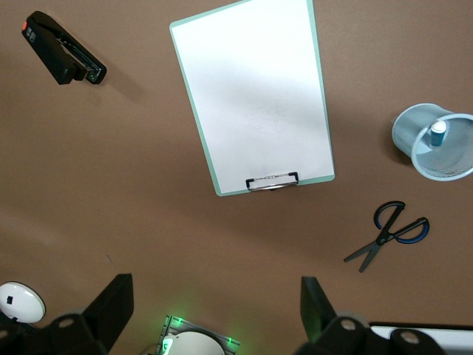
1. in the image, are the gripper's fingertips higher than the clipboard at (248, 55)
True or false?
False.
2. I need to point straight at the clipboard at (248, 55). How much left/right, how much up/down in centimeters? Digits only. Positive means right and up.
3.0, 22.1
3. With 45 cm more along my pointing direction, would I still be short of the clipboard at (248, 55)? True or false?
False.
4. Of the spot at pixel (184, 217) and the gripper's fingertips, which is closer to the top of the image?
The spot at pixel (184, 217).
